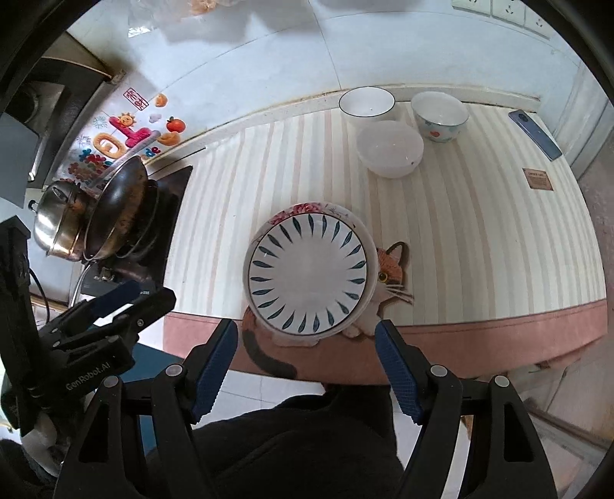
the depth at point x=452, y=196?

33.0 cm

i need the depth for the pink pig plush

I can't see the pink pig plush here.

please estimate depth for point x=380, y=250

34.5 cm

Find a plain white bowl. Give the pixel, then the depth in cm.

x=390, y=148, 38.8 cm

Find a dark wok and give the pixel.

x=115, y=207

